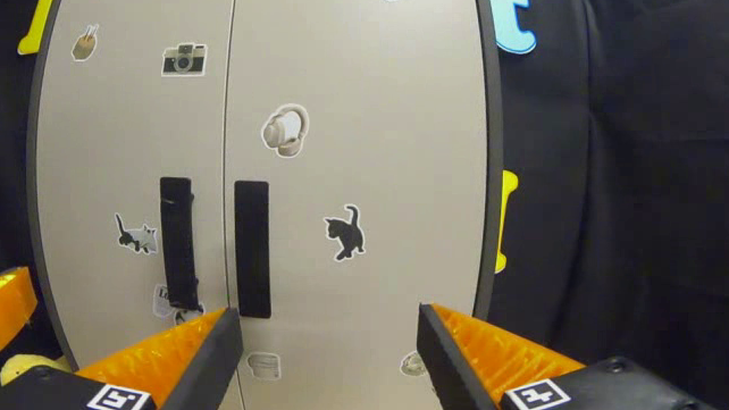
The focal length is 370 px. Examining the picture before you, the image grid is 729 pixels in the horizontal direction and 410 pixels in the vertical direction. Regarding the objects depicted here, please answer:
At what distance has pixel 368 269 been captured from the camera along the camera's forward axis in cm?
35.4

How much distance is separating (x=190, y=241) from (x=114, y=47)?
0.856 ft

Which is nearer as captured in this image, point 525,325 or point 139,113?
point 139,113

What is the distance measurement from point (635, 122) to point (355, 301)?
33.67 inches

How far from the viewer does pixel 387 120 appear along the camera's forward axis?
0.332 m

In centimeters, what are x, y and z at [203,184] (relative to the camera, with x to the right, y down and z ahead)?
(-15.5, -1.9, 32.8)

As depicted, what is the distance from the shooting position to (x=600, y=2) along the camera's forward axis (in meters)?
0.767

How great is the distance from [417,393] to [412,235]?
0.236m

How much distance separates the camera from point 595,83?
0.828 meters

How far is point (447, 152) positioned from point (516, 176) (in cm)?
57.7

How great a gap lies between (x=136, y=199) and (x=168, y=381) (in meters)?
0.297

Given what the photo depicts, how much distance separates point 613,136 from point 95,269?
1.124 metres

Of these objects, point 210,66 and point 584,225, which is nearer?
point 210,66

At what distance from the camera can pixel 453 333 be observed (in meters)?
0.143

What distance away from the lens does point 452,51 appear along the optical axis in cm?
32.6

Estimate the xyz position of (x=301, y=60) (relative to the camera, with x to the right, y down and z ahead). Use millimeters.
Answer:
(-59, -154, 316)

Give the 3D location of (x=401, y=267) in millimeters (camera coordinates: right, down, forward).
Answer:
(37, 71, 355)

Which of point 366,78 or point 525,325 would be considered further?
point 525,325

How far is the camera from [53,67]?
0.290 meters

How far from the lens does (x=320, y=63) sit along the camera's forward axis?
318 millimetres

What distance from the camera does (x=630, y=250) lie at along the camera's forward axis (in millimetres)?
740
